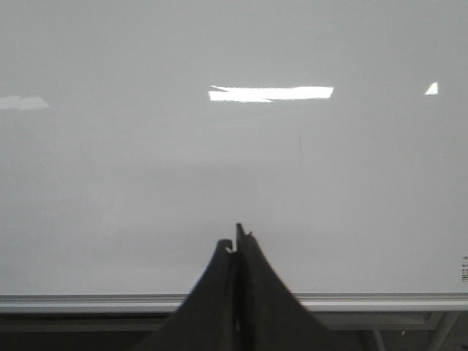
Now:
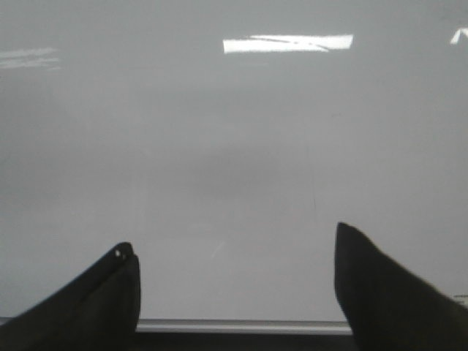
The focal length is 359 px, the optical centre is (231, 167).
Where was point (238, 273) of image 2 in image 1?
[213, 231]
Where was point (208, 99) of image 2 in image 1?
[180, 21]
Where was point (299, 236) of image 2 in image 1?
[283, 183]
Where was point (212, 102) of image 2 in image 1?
[184, 24]
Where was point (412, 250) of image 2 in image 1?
[410, 198]
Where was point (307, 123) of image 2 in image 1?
[289, 48]
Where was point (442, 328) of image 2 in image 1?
on the gripper
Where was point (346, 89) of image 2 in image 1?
[330, 10]
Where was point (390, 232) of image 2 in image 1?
[384, 176]
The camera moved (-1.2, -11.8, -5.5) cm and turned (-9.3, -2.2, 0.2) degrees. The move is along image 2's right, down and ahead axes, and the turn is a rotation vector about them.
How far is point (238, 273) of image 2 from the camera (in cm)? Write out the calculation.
Match in image 1: (213, 231)
Lens distortion: small
With the camera's turn undone = (213, 231) rotated by (9.3, 2.2, -0.2) degrees = (227, 172)
Parallax in y = 172 - 273 = -101 px
Pixels from centre = 172 - 167 = 5 px
Depth = (focal length * move down - pixels from centre * move ahead) / parallax = (359 * (-11.8) - 5 * (-5.5)) / (-101) = (-4236.2 - (-27.5)) / (-101) = -4208.7 / (-101) = 41.7 cm
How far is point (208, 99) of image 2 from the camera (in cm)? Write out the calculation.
Match in image 1: (180, 21)
Lens distortion: small
With the camera's turn undone = (180, 21) rotated by (9.3, 2.2, -0.2) degrees = (190, -51)
Parallax in y = -51 - 99 = -150 px
Pixels from centre = -51 - 167 = -218 px
Depth = (focal length * move down - pixels from centre * move ahead) / parallax = (359 * (-11.8) - (-218) * (-5.5)) / (-150) = (-4236.2 - 1199) / (-150) = -5435.2 / (-150) = 36.2 cm
